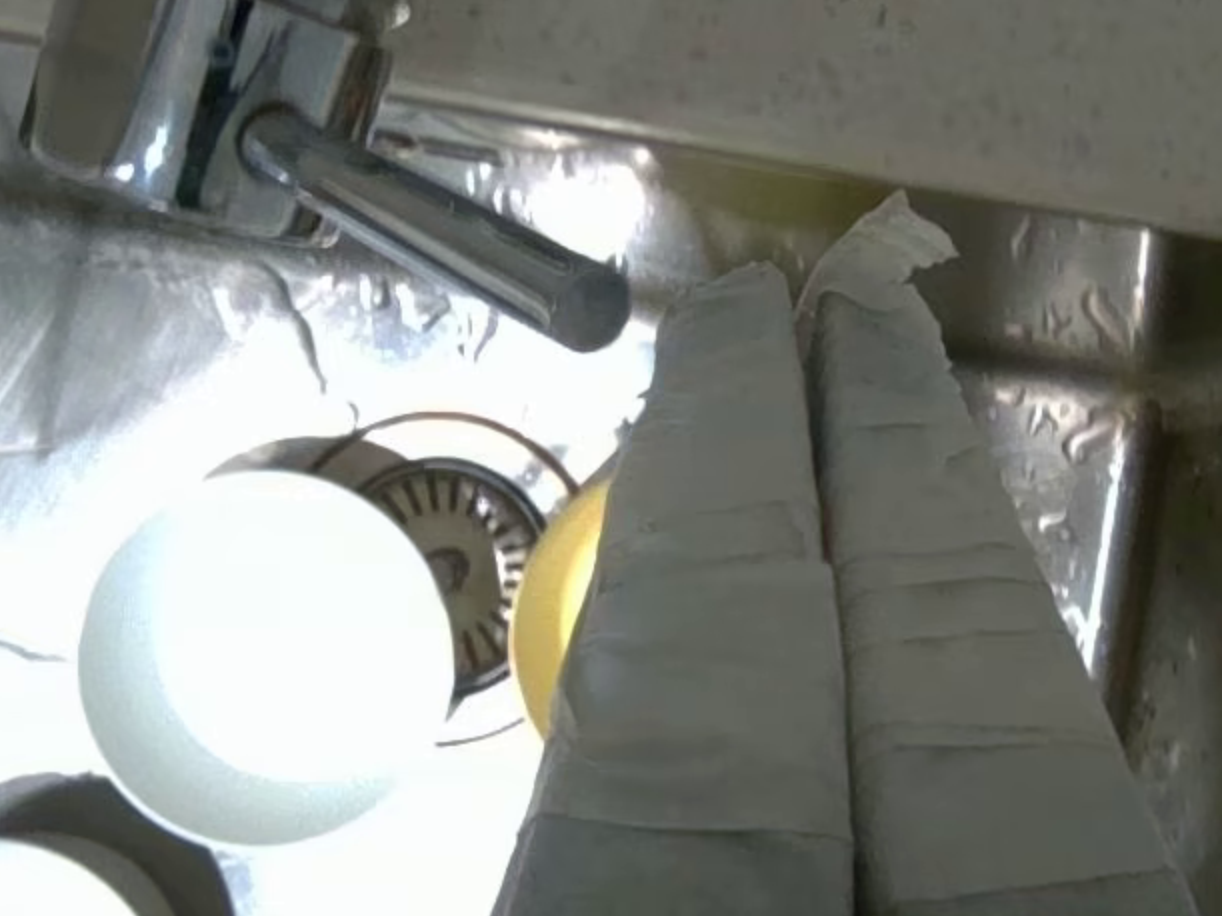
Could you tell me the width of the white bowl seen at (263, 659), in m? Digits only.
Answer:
0.121
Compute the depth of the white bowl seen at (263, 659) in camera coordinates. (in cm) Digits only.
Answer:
44.4
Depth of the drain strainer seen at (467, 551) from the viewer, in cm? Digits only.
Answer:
44.8
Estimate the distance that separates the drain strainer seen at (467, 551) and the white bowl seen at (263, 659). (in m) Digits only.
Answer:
0.079
